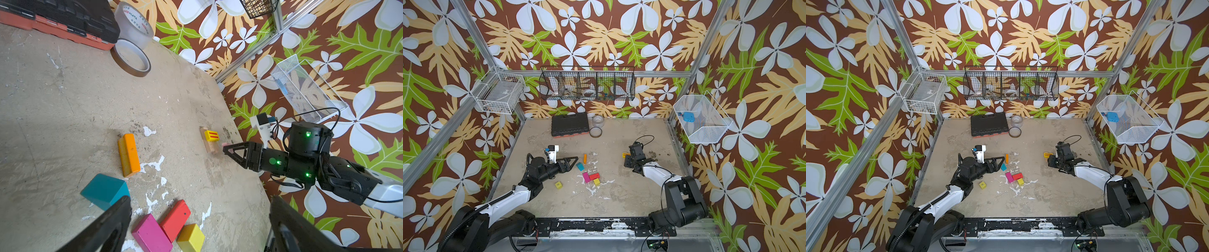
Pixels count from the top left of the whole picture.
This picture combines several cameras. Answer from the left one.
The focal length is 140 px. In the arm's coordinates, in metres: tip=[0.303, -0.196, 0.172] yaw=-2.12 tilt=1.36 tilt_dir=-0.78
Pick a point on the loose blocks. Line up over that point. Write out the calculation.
Loose blocks: at (175, 219)
Going straight down, the gripper lands at: (100, 239)
Error right in the picture ≈ 0.098 m
Error up in the picture ≈ 0.034 m
Picture right, in the arm's axes = (cos(yaw), sin(yaw)) = (cos(-2.12), sin(-2.12)) = (-0.522, -0.853)
Picture up, in the arm's axes = (-sin(yaw), cos(yaw)) = (0.853, -0.522)
Move = error right × picture right + error up × picture up = 0.098 × (-0.522, -0.853) + 0.034 × (0.853, -0.522) = (-0.022, -0.101) m
New position = tip + move = (0.303, -0.196) + (-0.022, -0.101) = (0.281, -0.297) m
Length of the move = √((-0.022)² + (-0.101)²) = 0.103 m
Lined up already (within 0.02 m)? 0.103 ≥ 0.02, so no
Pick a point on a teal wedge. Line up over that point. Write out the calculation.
Teal wedge: at (104, 191)
Going straight down, the gripper lands at: (100, 239)
Error right in the picture ≈ -0.023 m (as if seen from straight overhead; perspective puts the point's pixel right of the landing spot)
Error up in the picture ≈ 0.042 m
Picture right, in the arm's axes = (cos(yaw), sin(yaw)) = (cos(-2.12), sin(-2.12)) = (-0.522, -0.853)
Picture up, in the arm's axes = (-sin(yaw), cos(yaw)) = (0.853, -0.522)
Move = error right × picture right + error up × picture up = -0.023 × (-0.522, -0.853) + 0.042 × (0.853, -0.522) = (0.048, -0.002) m
New position = tip + move = (0.303, -0.196) + (0.048, -0.002) = (0.351, -0.198) m
Length of the move = √(0.048² + (-0.002)²) = 0.048 m
Lined up already (within 0.02 m)? 0.048 ≥ 0.02, so no
